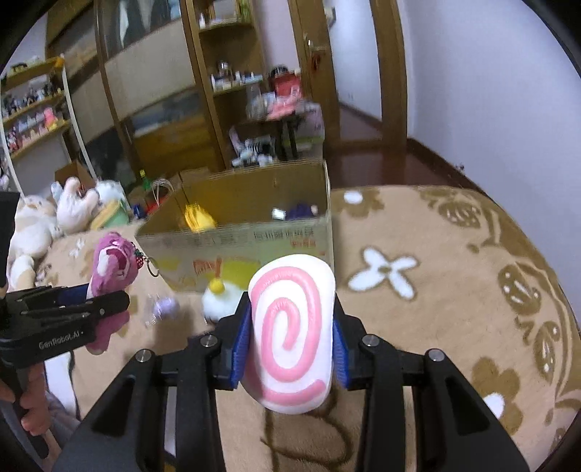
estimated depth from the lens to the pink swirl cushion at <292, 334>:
0.09 m
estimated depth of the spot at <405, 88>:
1.36 m
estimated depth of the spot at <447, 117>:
1.06 m
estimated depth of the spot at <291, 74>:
1.23 m
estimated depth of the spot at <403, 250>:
0.27 m
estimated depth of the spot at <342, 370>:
0.07 m
